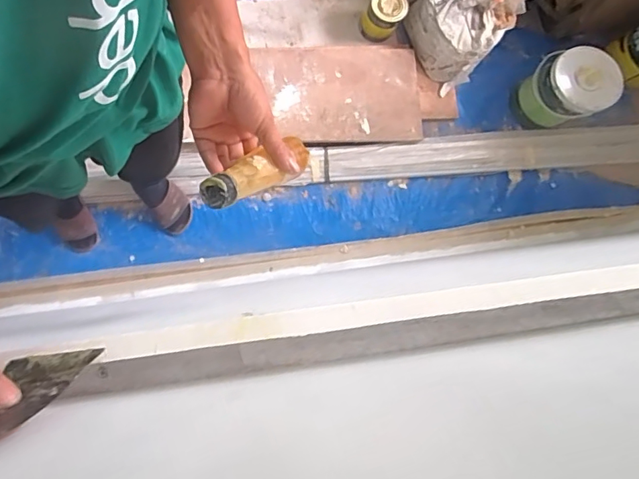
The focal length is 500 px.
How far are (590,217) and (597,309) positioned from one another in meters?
1.26

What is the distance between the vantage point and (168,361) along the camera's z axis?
392mm

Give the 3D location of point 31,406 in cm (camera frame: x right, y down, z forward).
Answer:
(-16.6, 9.6, 27.7)

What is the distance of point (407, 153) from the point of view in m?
1.49

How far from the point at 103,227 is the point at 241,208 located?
15.80 inches

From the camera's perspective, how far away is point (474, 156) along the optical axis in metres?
1.56

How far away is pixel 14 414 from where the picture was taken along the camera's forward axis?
0.885 ft

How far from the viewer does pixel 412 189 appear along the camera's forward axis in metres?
1.54

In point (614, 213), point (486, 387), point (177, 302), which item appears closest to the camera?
point (486, 387)

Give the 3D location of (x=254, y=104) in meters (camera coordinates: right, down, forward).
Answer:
(-0.064, -0.130, 0.465)

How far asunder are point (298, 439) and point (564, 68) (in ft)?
3.78

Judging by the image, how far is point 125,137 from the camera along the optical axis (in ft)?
1.80

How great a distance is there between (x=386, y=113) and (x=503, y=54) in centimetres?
47.7

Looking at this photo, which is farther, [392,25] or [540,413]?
[392,25]

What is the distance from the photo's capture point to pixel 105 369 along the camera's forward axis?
0.38 meters

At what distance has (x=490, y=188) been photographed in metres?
1.58

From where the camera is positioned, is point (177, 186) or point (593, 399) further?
point (177, 186)

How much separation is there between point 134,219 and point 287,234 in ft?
1.45

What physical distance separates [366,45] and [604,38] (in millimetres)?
702

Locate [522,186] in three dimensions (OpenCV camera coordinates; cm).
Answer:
(55.9, -16.7, 159.1)

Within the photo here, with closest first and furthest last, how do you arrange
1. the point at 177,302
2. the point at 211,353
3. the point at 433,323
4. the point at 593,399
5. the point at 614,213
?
the point at 211,353 → the point at 433,323 → the point at 593,399 → the point at 177,302 → the point at 614,213

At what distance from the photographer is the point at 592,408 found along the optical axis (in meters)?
0.55

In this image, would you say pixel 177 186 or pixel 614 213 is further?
pixel 614 213
